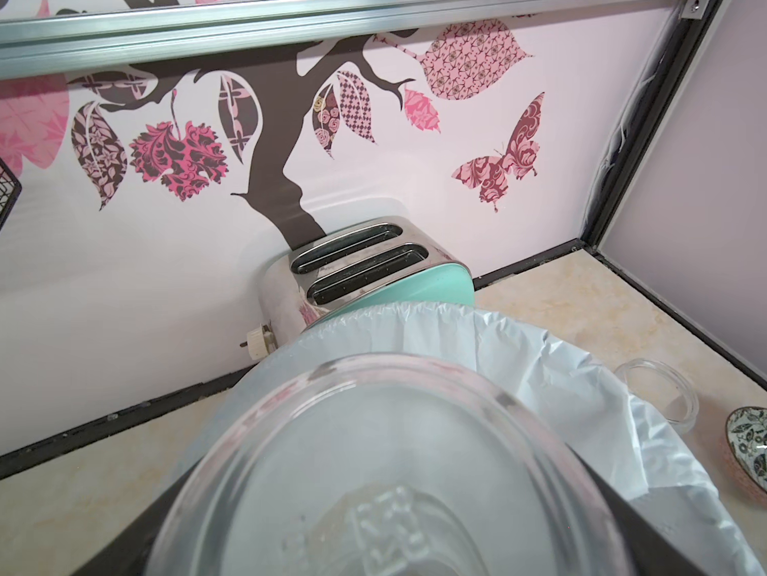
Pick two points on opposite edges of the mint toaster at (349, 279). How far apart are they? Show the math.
Actual span: about 23.8 cm
Endpoints: (260, 302), (450, 255)
Span in pixels = sqrt((450 - 260)^2 + (302 - 255)^2) = 196 px
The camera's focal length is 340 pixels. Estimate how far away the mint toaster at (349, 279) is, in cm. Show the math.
Depth = focal length * actual span / span in pixels = 340 * 23.8 / 196 = 41.3 cm
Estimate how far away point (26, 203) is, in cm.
31.1
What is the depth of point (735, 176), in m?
0.535
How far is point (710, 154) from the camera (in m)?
0.557
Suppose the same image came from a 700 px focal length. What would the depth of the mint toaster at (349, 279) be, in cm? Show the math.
Depth = focal length * actual span / span in pixels = 700 * 23.8 / 196 = 85.0 cm
